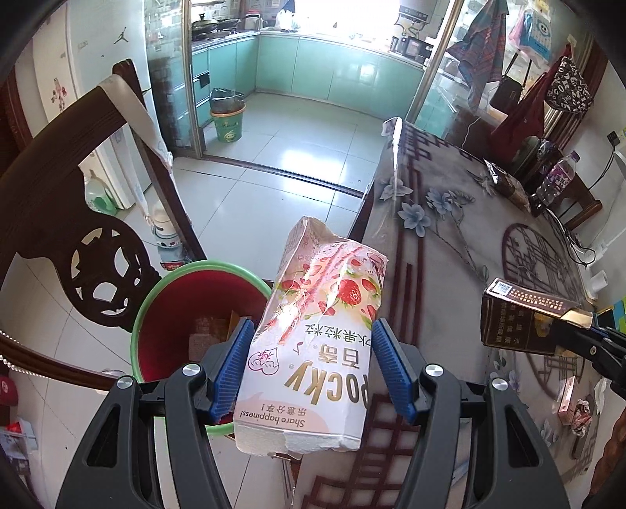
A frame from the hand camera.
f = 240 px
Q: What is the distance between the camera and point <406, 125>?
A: Approximately 20.4 inches.
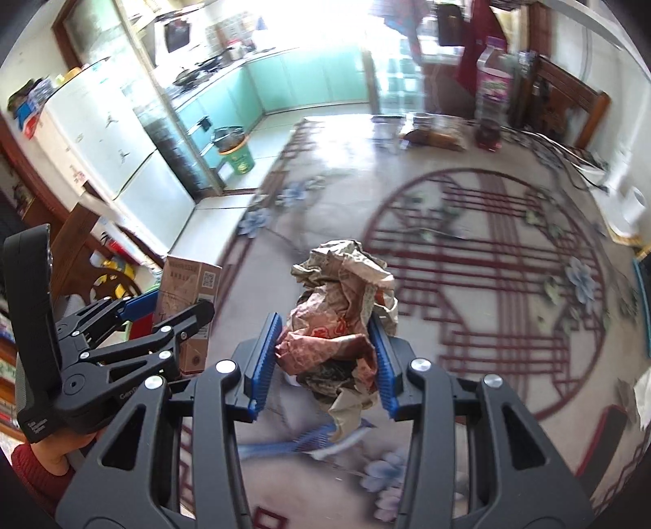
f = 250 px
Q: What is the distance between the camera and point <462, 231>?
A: Approximately 12.9 inches.
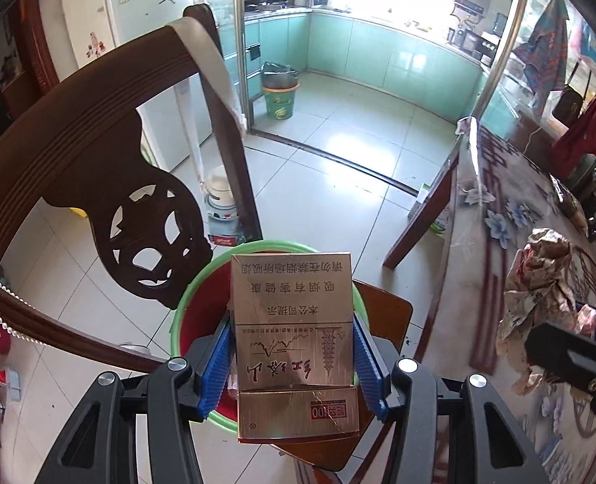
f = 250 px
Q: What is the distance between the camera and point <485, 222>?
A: Approximately 11.0 inches.
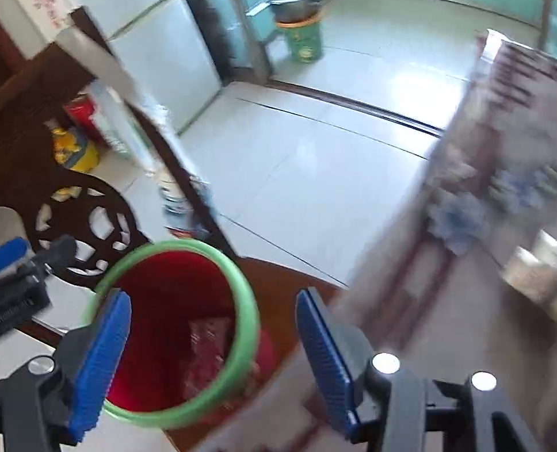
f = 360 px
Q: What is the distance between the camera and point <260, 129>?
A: Approximately 60.5 inches.
